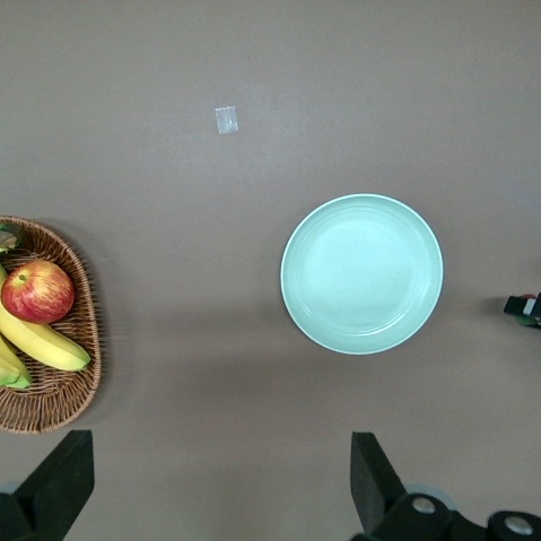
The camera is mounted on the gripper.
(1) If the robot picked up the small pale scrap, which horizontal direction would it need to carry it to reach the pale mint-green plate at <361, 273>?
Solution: Right.
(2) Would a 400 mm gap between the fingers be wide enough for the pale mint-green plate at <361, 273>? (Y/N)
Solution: Y.
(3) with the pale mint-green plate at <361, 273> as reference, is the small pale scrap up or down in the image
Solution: Up.
